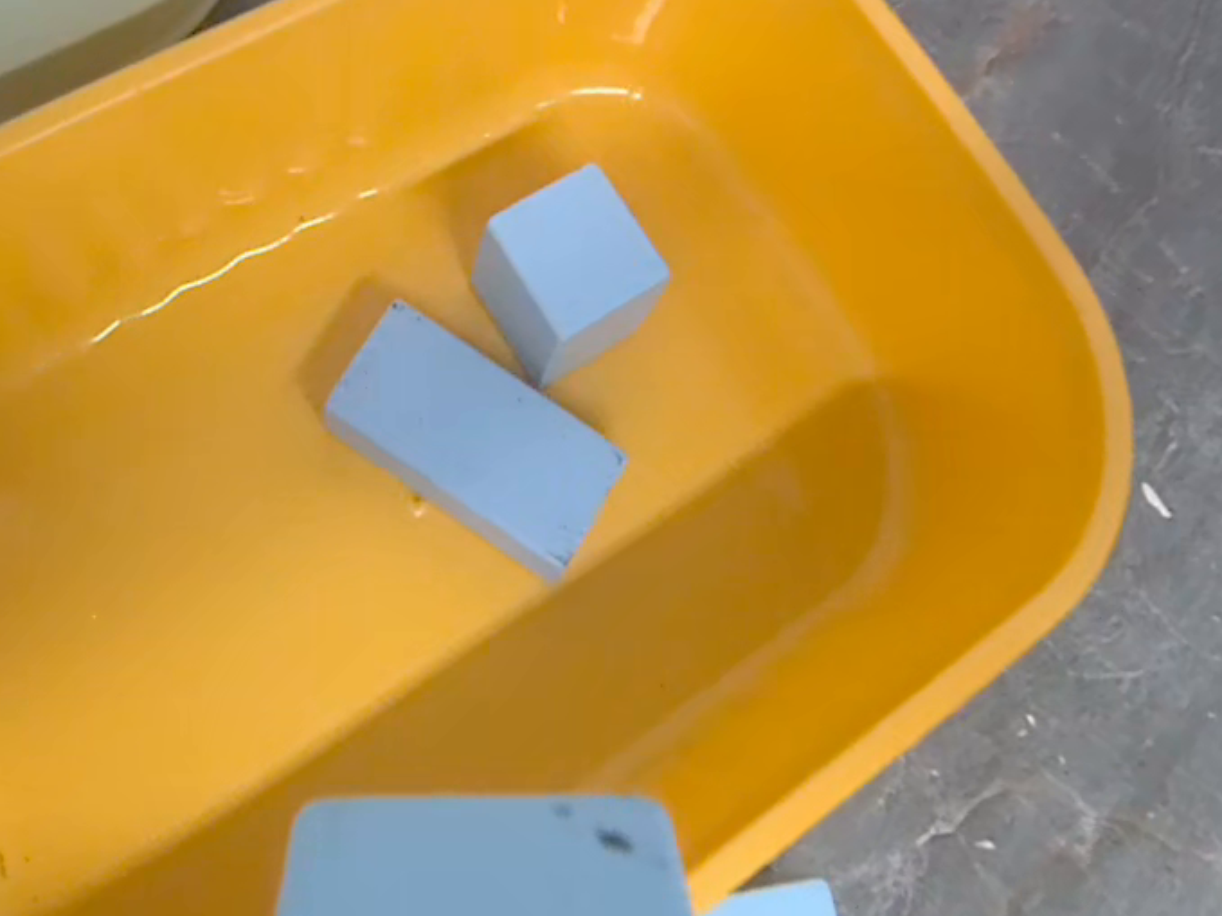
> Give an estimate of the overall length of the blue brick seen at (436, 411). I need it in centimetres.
Around 5.9 centimetres
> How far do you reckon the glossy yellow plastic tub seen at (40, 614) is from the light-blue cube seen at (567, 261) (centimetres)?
Around 12.7 centimetres
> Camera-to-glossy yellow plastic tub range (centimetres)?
Around 24.5 centimetres
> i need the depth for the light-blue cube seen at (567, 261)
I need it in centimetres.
Around 25.7 centimetres
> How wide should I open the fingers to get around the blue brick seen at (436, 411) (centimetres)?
Around 3.0 centimetres
